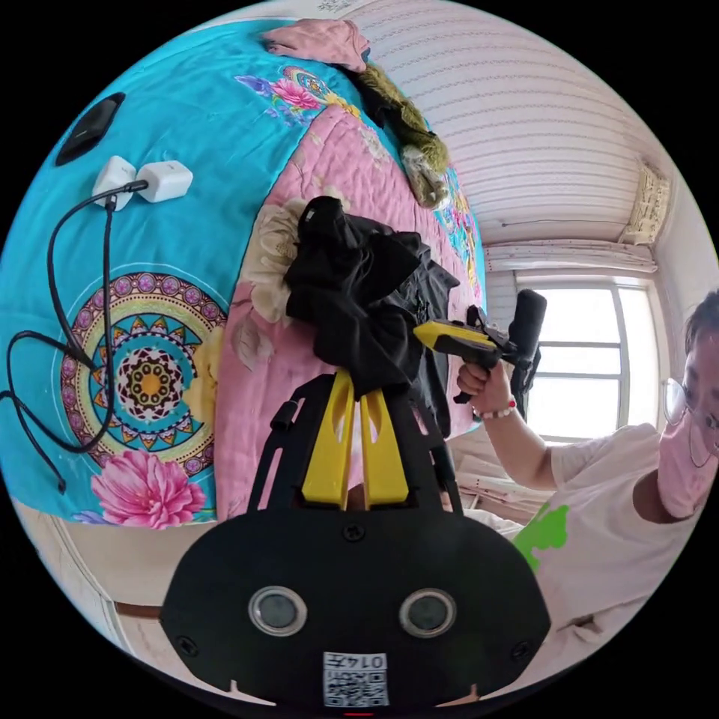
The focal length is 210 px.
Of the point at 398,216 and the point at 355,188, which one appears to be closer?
the point at 355,188

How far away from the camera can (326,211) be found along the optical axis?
0.191 m

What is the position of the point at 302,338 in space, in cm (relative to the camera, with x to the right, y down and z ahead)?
(-6.2, -3.0, 21.6)

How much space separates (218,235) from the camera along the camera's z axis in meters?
0.150

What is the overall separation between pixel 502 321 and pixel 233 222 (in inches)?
89.37

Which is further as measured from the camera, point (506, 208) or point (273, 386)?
point (506, 208)

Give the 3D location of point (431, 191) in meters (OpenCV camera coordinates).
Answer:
(0.206, -0.516, 0.473)

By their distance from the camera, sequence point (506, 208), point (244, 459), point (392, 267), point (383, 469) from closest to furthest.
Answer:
point (383, 469) → point (244, 459) → point (392, 267) → point (506, 208)

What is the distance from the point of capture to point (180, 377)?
135mm

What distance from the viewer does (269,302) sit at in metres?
0.187

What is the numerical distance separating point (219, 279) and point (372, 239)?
0.197 meters

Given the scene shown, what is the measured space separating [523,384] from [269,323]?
3.548 ft

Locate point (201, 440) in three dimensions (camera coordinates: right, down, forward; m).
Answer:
(-0.140, 0.064, 0.146)

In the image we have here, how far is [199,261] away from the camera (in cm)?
13.8

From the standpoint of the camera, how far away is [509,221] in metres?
1.425

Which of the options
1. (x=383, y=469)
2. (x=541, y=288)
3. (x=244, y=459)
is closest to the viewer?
(x=383, y=469)

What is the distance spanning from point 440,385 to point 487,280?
79.61 inches

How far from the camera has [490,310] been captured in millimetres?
1874

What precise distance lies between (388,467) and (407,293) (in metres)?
0.385

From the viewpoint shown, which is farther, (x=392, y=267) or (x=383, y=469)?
(x=392, y=267)

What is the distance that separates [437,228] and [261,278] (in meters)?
0.692

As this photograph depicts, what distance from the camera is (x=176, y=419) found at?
0.130 meters

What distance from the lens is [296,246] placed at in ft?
0.720
